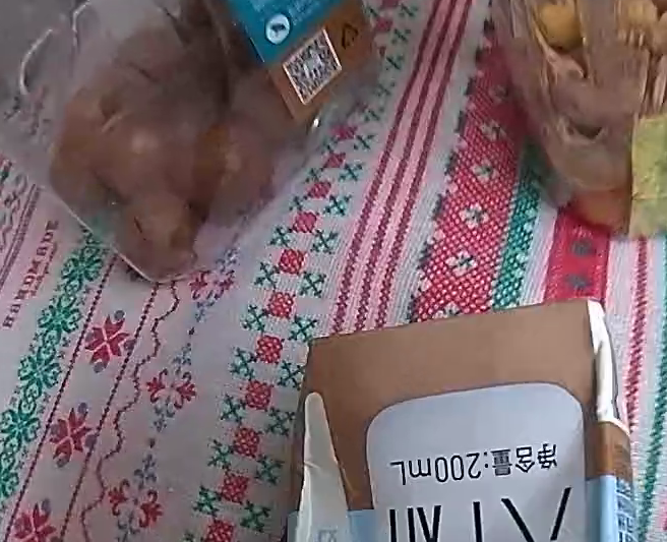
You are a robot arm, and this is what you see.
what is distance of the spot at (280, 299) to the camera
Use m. 0.159 m
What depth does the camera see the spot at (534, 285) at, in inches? 5.5 in
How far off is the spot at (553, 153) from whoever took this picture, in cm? 14.3 cm
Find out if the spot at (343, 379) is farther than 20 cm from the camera no
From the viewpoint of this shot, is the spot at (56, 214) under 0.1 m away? no
